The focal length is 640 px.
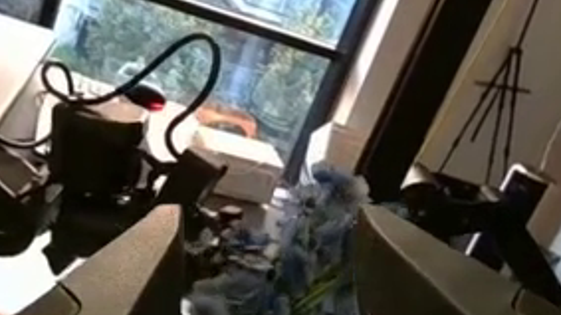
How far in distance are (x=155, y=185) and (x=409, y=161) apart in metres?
0.219

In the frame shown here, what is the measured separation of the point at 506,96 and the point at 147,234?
365.5 cm

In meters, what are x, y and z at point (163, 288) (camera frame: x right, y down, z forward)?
(-0.015, 0.016, 0.080)

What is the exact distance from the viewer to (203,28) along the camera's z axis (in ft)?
11.109

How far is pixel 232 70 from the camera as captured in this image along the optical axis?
11.637 ft

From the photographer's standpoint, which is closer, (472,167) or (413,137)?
(413,137)

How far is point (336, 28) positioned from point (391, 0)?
1.134ft

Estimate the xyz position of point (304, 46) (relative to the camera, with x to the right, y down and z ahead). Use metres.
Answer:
(0.122, -0.617, 3.564)

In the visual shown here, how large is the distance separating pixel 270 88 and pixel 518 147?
1381 mm

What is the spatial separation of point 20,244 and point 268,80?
124.85 inches

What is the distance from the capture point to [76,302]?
0.068 metres

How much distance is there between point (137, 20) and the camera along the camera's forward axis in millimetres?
3283

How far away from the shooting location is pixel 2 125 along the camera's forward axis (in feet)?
3.007

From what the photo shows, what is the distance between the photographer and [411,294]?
86 millimetres

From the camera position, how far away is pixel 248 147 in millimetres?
3452

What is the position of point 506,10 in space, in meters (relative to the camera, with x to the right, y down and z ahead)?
(1.134, -0.748, 3.342)

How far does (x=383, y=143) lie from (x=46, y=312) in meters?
0.507

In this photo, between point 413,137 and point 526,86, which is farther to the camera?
point 526,86

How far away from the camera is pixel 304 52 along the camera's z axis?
3599 mm

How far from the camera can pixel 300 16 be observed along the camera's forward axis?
3510 mm
